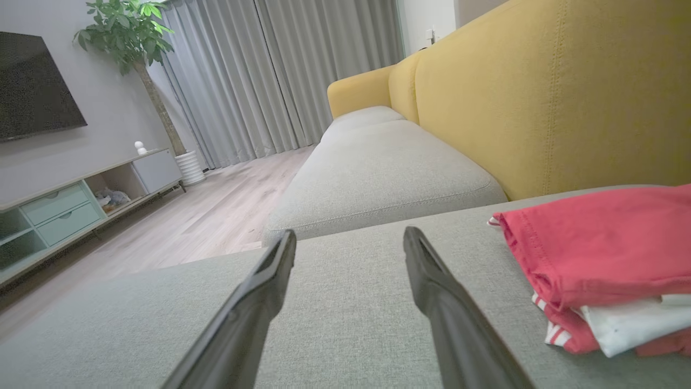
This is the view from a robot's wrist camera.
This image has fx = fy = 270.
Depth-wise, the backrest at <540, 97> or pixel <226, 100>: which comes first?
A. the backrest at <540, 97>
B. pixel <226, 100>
A.
